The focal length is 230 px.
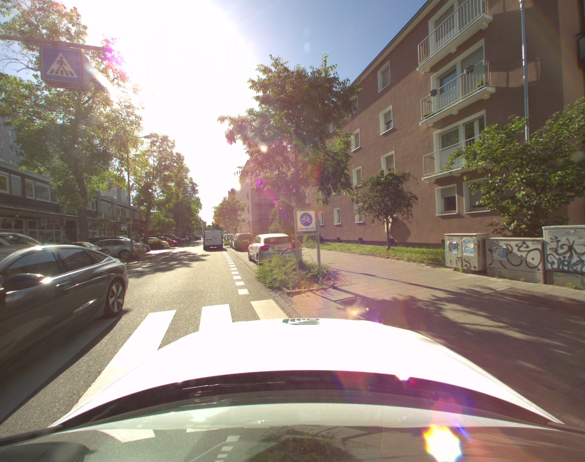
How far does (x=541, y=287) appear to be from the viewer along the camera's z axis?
15.7 feet

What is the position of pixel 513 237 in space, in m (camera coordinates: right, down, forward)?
(6.52, 0.20, 6.59)

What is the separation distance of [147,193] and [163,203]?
1.87 m

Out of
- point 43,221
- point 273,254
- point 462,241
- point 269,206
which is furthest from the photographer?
point 269,206

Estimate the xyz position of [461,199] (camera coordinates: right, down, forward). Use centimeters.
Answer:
(771, -144, 1026)

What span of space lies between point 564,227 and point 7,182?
110 feet

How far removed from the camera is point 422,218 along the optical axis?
12.3 m

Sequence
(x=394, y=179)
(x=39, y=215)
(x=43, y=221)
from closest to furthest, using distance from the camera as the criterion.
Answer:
(x=394, y=179) < (x=39, y=215) < (x=43, y=221)

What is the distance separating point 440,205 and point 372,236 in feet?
17.4

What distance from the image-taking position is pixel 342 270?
809cm

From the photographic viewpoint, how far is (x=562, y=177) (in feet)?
16.9

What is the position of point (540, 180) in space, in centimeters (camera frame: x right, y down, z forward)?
(566, -115, 509)

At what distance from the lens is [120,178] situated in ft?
54.8

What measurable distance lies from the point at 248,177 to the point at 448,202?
1138 centimetres

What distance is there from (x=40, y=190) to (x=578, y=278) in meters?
35.6

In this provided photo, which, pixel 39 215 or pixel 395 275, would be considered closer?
pixel 395 275

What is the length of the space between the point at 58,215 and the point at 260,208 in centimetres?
2839

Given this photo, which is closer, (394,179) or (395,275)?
(395,275)

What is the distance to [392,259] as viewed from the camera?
31.9ft

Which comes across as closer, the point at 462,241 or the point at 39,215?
the point at 462,241

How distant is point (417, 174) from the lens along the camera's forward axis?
12.4 metres

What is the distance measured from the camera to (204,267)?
404 inches

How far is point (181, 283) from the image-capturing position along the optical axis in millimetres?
7288
